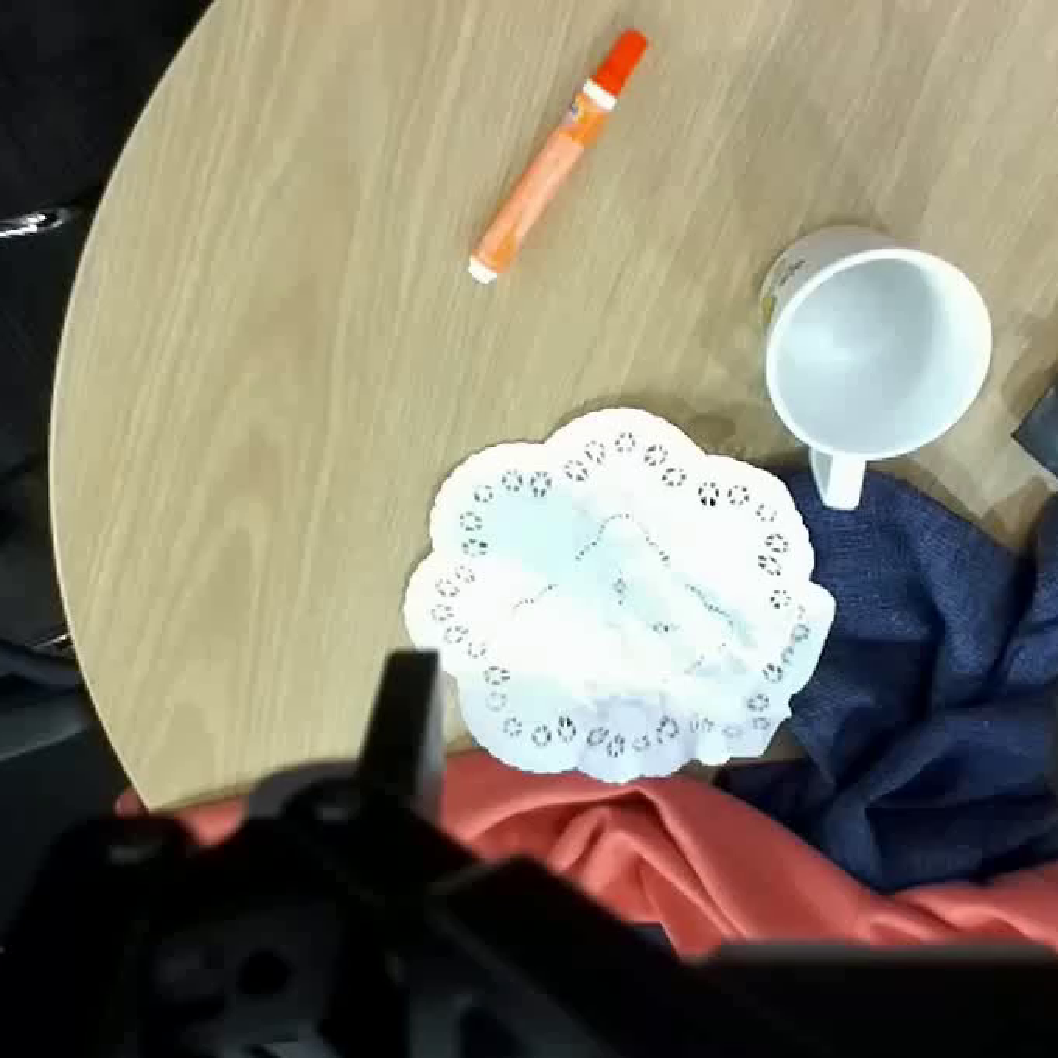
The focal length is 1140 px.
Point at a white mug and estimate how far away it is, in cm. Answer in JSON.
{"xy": [877, 347], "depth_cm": 56.1}
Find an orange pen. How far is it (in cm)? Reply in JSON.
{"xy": [594, 98], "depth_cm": 50.7}
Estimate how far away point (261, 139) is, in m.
0.529
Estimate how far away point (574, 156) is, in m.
0.519
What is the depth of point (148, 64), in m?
1.268
